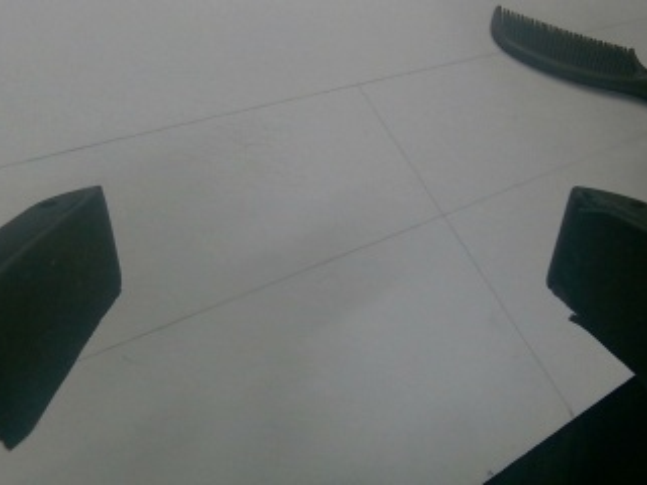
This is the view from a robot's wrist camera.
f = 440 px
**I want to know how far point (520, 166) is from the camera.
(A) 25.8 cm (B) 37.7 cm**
A

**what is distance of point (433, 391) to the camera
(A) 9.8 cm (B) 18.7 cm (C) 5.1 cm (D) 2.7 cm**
B

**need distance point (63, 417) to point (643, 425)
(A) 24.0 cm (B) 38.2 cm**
A

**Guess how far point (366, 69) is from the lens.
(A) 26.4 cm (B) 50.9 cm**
A

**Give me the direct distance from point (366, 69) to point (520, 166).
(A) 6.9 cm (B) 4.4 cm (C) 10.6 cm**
C

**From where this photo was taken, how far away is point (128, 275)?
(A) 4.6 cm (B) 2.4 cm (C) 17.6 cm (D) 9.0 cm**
C

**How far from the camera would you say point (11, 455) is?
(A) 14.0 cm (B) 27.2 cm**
A

